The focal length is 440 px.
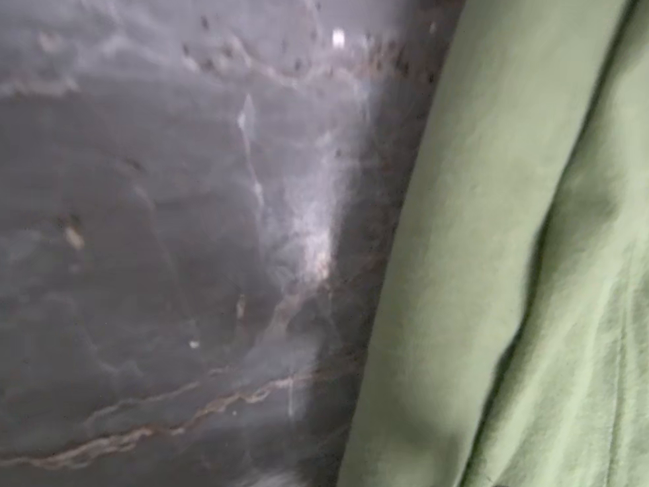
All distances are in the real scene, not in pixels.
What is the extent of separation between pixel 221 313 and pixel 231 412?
2.1 centimetres

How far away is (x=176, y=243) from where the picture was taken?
0.261 ft

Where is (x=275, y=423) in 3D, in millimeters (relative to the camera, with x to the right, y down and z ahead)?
(-10, 37, 97)

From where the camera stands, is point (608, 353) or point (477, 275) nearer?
point (477, 275)

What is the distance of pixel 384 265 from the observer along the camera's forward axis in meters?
0.095

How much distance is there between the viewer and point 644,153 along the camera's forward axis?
0.267ft

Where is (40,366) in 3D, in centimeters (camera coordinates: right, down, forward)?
(-4.6, 1.9, 7.7)

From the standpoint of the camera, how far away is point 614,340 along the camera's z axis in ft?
0.345

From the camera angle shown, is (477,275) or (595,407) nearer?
(477,275)

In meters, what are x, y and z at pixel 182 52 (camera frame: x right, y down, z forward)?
(-0.021, -0.027, 0.072)

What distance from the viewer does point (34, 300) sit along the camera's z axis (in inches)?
2.93

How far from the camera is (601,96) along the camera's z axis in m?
0.078

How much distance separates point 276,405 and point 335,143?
53 mm

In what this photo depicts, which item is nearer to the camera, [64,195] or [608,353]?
[64,195]

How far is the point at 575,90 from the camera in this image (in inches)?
2.99

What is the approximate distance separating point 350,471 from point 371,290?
0.037 meters

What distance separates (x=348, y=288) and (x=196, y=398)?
3.6 cm

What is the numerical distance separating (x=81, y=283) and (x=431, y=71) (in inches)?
2.80

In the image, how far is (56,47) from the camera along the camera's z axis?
0.221 ft

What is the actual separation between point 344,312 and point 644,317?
8.1 cm

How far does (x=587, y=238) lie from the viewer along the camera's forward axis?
3.26 inches
